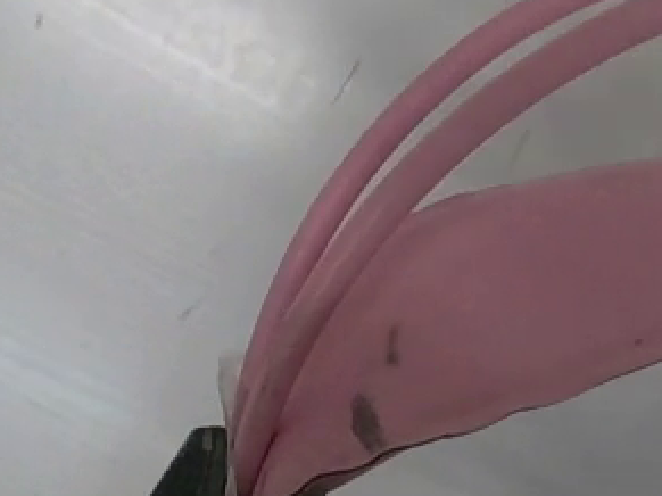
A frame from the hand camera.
[INFO] which farther the headband at (585, 258) or the surface at (42, 397): The surface at (42, 397)
[INFO] camera range gap the surface at (85, 1) over the surface at (451, 344): 217 millimetres
[INFO] viewer distance to the surface at (594, 126): 325 millimetres
[INFO] line length the surface at (85, 1) to the headband at (585, 258): 258 millimetres
[INFO] the surface at (42, 397) → the surface at (553, 103) length: 223 millimetres
[INFO] larger camera distance the surface at (601, 212) or the surface at (78, 12): The surface at (78, 12)
[INFO] the surface at (553, 103) observed depth: 324 millimetres
[INFO] point-to-point distance the surface at (78, 12)–the surface at (451, 344): 258 millimetres
